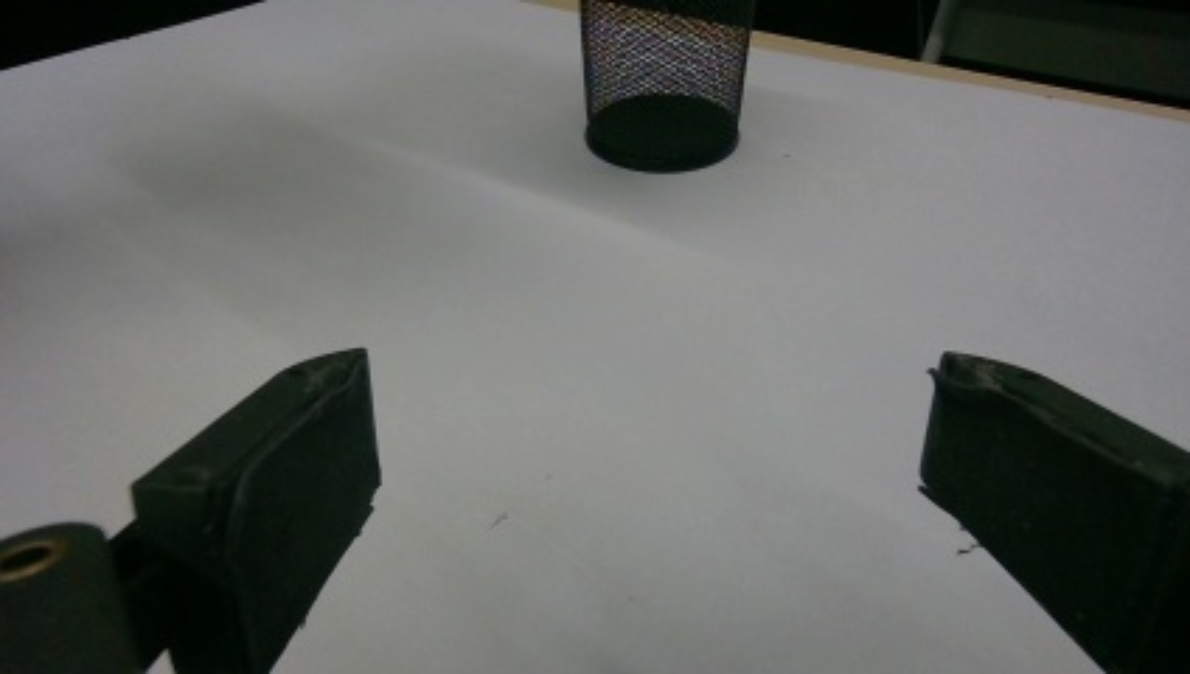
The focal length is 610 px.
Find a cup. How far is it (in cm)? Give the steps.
Pixel: (663, 77)
Edge pixels: (585, 87), (742, 87)
Size in pixels = 742 - 585 = 157 px
Actual size ≈ 7.6 cm
Distance = focal length × actual size / size in pixels = 610 × 7.6 / 157 = 29.5 cm
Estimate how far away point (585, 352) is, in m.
0.21
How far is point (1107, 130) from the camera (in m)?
0.32
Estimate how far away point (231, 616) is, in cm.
6.0
